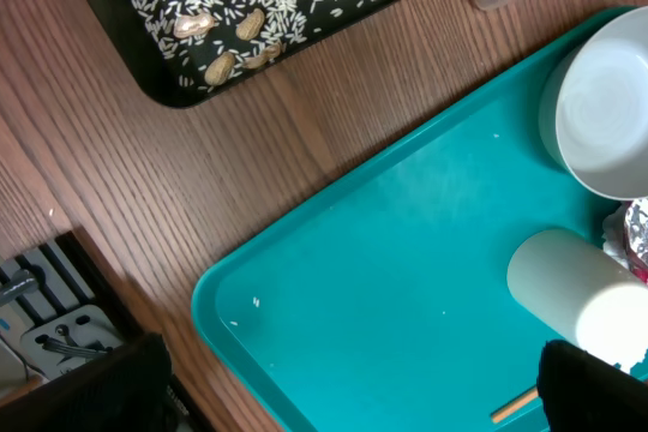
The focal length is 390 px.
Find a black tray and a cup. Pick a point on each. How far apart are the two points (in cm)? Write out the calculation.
Black tray: at (168, 77), depth ≈ 26.4 cm
Cup: at (571, 286), depth ≈ 25.6 cm
Gap in the image plane ≈ 30.5 cm
Depth gap = 26.4 - 25.6 = 0.8 cm
Distance = sqrt(gap in the image plane^2 + depth gap^2) = sqrt(30.5^2 + 0.8^2) = 30.5 cm
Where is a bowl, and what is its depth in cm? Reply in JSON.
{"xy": [640, 96], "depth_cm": 28.6}
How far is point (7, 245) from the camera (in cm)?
29.5
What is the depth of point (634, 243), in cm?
27.8
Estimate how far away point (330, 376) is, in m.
0.342
